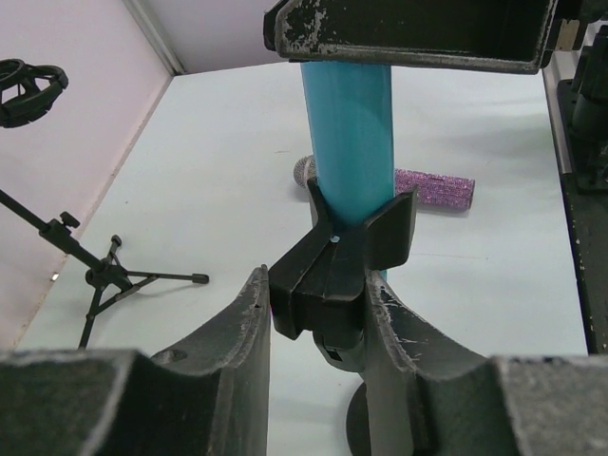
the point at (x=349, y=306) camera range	5 inches
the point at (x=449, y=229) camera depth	19 inches
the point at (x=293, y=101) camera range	28 inches
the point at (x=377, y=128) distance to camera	6 inches
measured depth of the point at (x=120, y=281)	21 inches
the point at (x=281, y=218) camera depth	23 inches
